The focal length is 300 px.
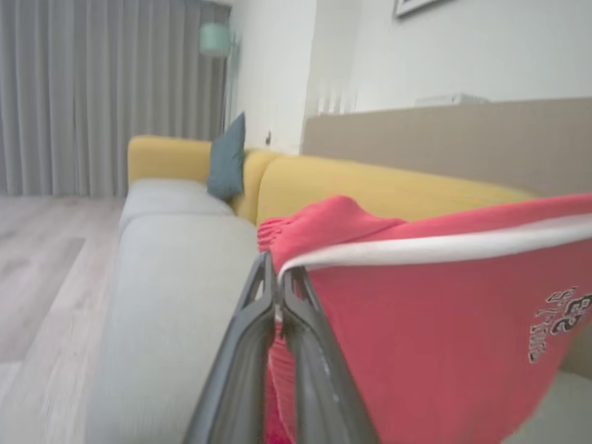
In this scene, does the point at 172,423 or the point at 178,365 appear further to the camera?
the point at 178,365

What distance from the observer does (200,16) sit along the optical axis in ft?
10.358

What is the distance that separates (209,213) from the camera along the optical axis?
4.799 feet

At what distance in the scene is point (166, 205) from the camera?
1481mm

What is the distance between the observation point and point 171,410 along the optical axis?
39.7cm

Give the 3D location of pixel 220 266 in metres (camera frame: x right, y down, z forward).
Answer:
(-0.213, 0.124, 0.833)

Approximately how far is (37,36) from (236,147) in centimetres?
251.1

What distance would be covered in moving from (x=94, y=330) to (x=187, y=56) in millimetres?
3085

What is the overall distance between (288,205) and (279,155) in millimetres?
460

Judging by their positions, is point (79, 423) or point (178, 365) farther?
point (79, 423)

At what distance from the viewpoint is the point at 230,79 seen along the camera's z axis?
126.31 inches

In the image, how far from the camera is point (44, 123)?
2703 millimetres

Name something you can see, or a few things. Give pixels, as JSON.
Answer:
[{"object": "garment", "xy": [456, 346]}]

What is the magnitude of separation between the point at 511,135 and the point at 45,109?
3582 mm

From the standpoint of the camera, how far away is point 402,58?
1.480m

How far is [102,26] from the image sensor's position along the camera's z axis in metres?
2.760

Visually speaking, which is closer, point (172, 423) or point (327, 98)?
point (172, 423)

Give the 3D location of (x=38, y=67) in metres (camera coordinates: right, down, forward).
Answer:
(-2.358, -1.428, 2.580)
